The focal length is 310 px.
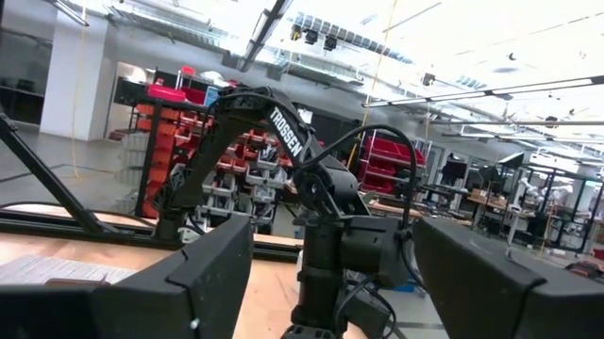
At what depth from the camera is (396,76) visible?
541.7 cm

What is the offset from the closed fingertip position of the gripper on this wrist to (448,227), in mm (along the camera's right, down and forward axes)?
(32, -1, -18)

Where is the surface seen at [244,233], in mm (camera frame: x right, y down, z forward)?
(-18, 19, 92)

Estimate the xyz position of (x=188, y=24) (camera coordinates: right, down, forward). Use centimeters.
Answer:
(-193.7, -241.7, 502.8)

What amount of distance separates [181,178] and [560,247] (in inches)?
241.78

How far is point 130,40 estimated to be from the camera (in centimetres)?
510.3

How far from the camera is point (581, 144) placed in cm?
530.1

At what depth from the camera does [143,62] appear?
5155mm

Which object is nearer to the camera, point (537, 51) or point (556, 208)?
point (537, 51)

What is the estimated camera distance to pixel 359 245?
1.127 ft

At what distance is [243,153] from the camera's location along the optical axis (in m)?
2.604

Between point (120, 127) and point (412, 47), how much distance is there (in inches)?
193.56

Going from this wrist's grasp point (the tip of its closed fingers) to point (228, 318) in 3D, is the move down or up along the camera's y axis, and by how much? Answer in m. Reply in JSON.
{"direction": "down", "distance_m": 0.021}

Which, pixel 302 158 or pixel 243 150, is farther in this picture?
pixel 243 150

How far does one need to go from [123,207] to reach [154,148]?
747 millimetres

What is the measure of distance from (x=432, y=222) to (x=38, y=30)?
671.2cm

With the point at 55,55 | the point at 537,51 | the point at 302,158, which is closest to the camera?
the point at 302,158

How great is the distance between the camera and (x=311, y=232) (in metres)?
0.374

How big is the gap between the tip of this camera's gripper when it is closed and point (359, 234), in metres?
0.255

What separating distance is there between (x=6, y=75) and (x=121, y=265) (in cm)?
614.4

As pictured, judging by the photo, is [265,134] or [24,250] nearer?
[24,250]

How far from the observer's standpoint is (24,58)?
15.552ft

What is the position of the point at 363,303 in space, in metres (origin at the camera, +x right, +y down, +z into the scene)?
(0.069, 0.158, 0.360)

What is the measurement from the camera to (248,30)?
503.0 cm

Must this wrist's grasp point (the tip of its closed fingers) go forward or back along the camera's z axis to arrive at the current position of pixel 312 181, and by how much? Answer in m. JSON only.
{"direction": "forward", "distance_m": 0.277}

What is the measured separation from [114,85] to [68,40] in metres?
0.860

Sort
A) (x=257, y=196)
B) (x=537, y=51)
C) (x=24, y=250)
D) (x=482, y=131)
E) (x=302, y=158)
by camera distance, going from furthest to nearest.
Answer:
(x=482, y=131) > (x=537, y=51) > (x=257, y=196) > (x=24, y=250) > (x=302, y=158)
